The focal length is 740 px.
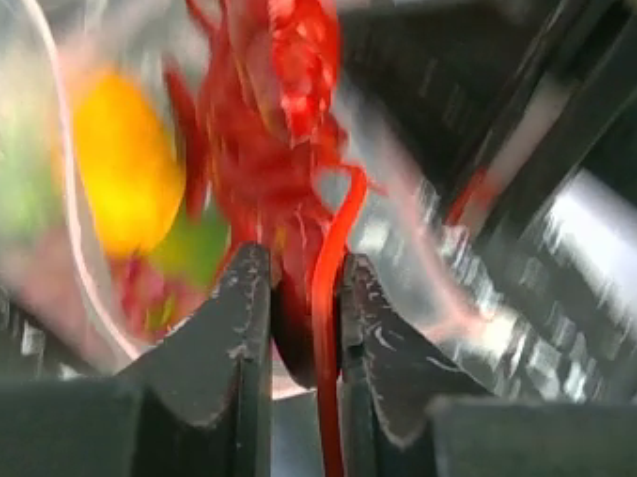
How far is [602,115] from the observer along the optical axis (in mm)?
167

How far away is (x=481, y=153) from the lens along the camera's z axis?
0.192 metres

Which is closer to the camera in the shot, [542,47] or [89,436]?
[89,436]

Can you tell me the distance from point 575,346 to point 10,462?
2.174 ft

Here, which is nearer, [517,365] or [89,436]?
[89,436]

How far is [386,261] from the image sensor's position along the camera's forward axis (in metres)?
0.569

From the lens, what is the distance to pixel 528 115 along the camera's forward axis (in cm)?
18.1

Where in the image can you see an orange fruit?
(124, 162)

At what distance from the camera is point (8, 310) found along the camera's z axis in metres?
0.437

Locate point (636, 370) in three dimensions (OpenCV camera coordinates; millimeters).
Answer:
(295, 122, 687)

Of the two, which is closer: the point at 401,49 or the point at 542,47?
the point at 542,47

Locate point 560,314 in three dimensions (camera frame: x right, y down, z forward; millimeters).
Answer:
(213, 66, 649)

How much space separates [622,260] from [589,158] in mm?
569

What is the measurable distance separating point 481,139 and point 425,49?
3.4 cm

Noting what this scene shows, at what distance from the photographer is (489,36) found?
0.650 feet

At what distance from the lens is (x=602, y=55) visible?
0.170 meters

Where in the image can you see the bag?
(49, 184)

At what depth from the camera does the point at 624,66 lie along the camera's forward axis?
6.26 inches

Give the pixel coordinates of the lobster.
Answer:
[275,74]
